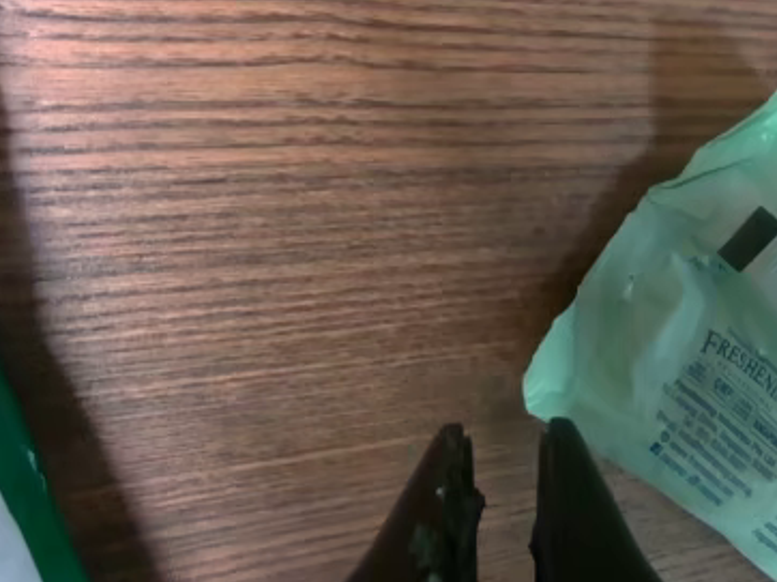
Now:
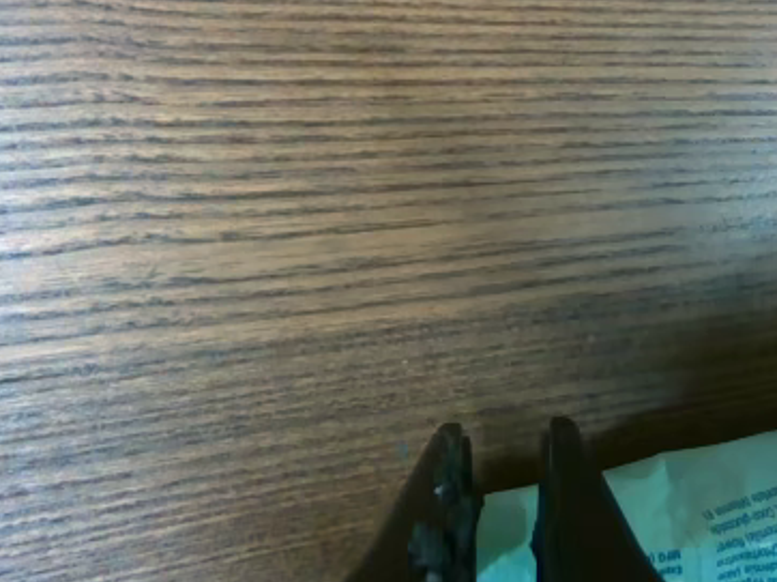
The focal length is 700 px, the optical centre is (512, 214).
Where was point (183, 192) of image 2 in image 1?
[369, 18]
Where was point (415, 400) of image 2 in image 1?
[559, 235]
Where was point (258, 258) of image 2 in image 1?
[432, 88]
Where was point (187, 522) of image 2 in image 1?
[357, 328]
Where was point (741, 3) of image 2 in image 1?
out of view
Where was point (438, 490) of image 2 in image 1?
on the gripper
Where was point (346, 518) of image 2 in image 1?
[493, 337]
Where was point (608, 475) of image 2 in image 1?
on the gripper
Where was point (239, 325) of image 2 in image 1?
[412, 150]
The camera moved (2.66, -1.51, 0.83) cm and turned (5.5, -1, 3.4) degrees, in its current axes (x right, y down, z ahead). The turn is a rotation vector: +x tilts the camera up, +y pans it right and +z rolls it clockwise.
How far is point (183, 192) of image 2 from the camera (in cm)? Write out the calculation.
Same point in image 1: (369, 18)
Lens distortion: small
Corrected for the turn = (369, 18) rotated by (-5.5, 1, -3.4) degrees = (375, 97)
Disparity in x = 375 - 183 = 192 px
Pixels from centre = 375 - 512 = -137 px
Depth = (focal length * move right - pixels from centre * move ahead) / disparity = (700 * 2.66 - (-137) * 0.83) / 192 = (1862 - (-113.71)) / 192 = 1975.71 / 192 = 10.3 cm
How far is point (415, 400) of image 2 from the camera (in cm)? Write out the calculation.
Same point in image 1: (559, 235)
Lens distortion: small
Corrected for the turn = (559, 235) rotated by (-5.5, 1, -3.4) degrees = (575, 299)
Disparity in x = 575 - 415 = 160 px
Pixels from centre = 575 - 512 = 63 px
Depth = (focal length * move right - pixels from centre * move ahead) / disparity = (700 * 2.66 - 63 * 0.83) / 160 = (1862 - 52.29) / 160 = 1809.71 / 160 = 11.3 cm
